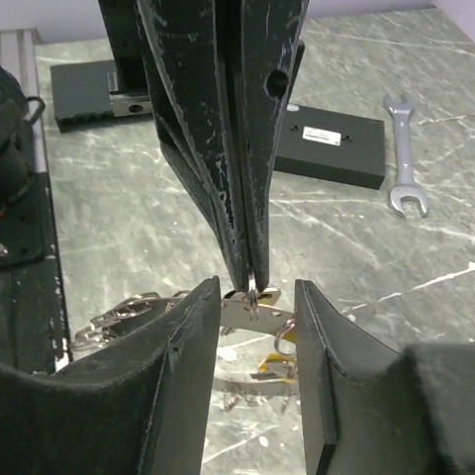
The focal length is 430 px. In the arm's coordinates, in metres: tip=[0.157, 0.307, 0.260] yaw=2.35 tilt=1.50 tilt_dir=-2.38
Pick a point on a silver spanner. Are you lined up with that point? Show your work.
Silver spanner: at (404, 163)
Where the gripper would land if lowered straight down: (235, 435)
Gap right in the picture ≈ 0.198 m
Gap up in the picture ≈ 0.322 m
Picture right, in the arm's axes = (cos(yaw), sin(yaw)) = (cos(2.35), sin(2.35)) = (-0.703, 0.711)
Picture up, in the arm's axes = (-sin(yaw), cos(yaw)) = (-0.711, -0.703)
Move = gap right * picture right + gap up * picture up = 0.198 * (-0.703, 0.711) + 0.322 * (-0.711, -0.703) = (-0.368, -0.086) m
New position = tip + move = (0.157, 0.307) + (-0.368, -0.086) = (-0.211, 0.221) m
Length of the move = sqrt((-0.368)^2 + (-0.086)^2) = 0.378 m
Lined up (within 0.02 m)? 0.378 >= 0.02, so no
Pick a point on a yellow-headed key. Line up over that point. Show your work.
Yellow-headed key: at (276, 362)
Where the gripper would land if lowered straight down: (235, 435)
Gap right in the picture ≈ 0.034 m
Gap up in the picture ≈ 0.060 m
Picture right, in the arm's axes = (cos(yaw), sin(yaw)) = (cos(2.35), sin(2.35)) = (-0.703, 0.711)
Picture up, in the arm's axes = (-sin(yaw), cos(yaw)) = (-0.711, -0.703)
Move = gap right * picture right + gap up * picture up = 0.034 * (-0.703, 0.711) + 0.060 * (-0.711, -0.703) = (-0.067, -0.018) m
New position = tip + move = (0.157, 0.307) + (-0.067, -0.018) = (0.090, 0.289) m
Length of the move = sqrt((-0.067)^2 + (-0.018)^2) = 0.069 m
Lined up already (within 0.02 m)? 0.069 >= 0.02, so no
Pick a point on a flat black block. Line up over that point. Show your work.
Flat black block: at (330, 139)
Where the gripper would land if lowered straight down: (235, 435)
Gap right in the picture ≈ 0.098 m
Gap up in the picture ≈ 0.332 m
Picture right, in the arm's axes = (cos(yaw), sin(yaw)) = (cos(2.35), sin(2.35)) = (-0.703, 0.711)
Picture up, in the arm's axes = (-sin(yaw), cos(yaw)) = (-0.711, -0.703)
Move = gap right * picture right + gap up * picture up = 0.098 * (-0.703, 0.711) + 0.332 * (-0.711, -0.703) = (-0.305, -0.164) m
New position = tip + move = (0.157, 0.307) + (-0.305, -0.164) = (-0.148, 0.143) m
Length of the move = sqrt((-0.305)^2 + (-0.164)^2) = 0.346 m
Lined up already (within 0.02 m)? 0.346 >= 0.02, so no
